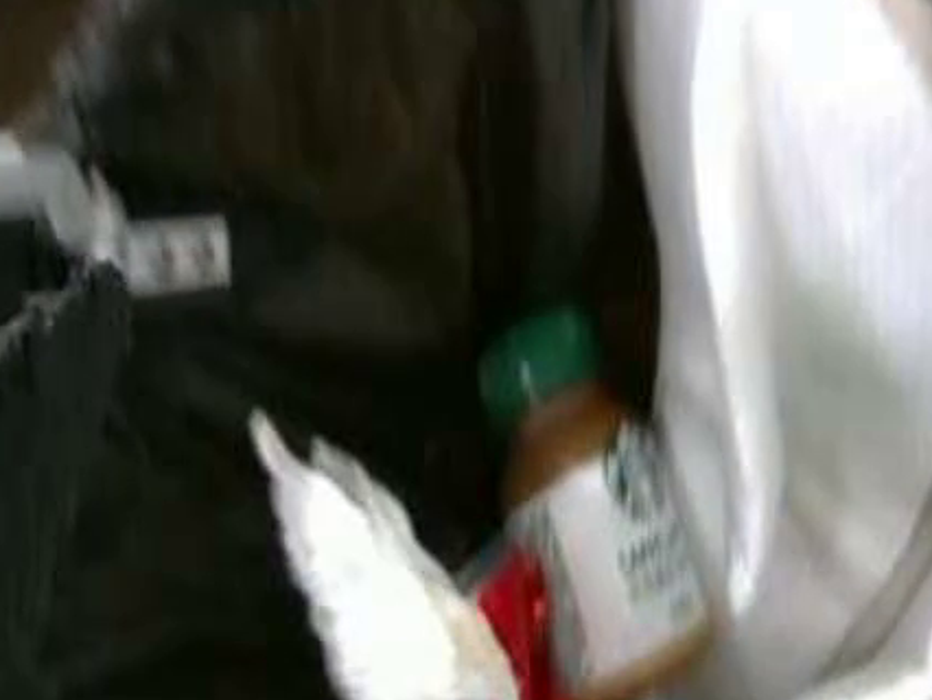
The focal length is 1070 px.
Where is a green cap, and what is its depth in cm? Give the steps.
Pixel: (545, 355)
Edge pixels: (482, 396), (592, 328)
Size in the image = sqrt((592 - 482)^2 + (396 - 328)^2) = 129 px
Physical size: about 3.6 cm
Distance from the camera = focal length * physical size / size in the image = 1070 * 3.6 / 129 = 29.9 cm
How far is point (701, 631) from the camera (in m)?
0.298
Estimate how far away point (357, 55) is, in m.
0.248
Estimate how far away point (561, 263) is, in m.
0.294
